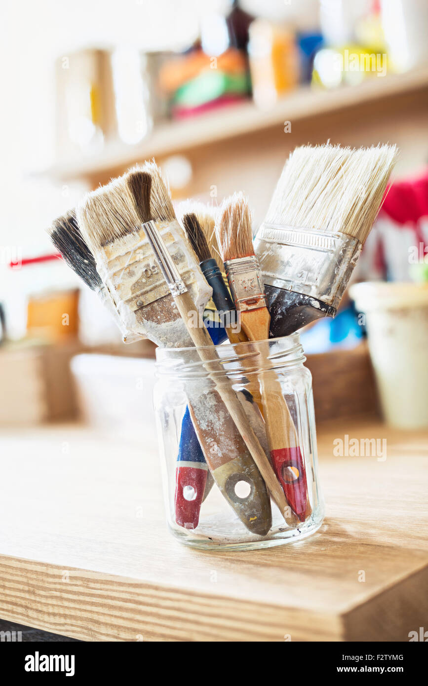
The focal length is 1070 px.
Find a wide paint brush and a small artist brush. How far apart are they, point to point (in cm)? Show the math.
Wide paint brush: pixel (151, 292), depth: about 59.7 cm
Small artist brush: pixel (258, 330), depth: about 60.6 cm
Gap across the image: about 6.4 cm
Depth gap = 60.6 - 59.7 = 0.9 cm
Straight-line distance = sqrt(gap across the image^2 + depth gap^2) = sqrt(6.4^2 + 0.9^2) = 6.5 cm
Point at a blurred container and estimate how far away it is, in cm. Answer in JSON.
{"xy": [84, 103], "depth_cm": 136.9}
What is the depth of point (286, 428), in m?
0.606
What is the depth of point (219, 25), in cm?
125.0
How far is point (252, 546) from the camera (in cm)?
60.0
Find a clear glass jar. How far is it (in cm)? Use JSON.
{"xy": [222, 455], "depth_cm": 59.7}
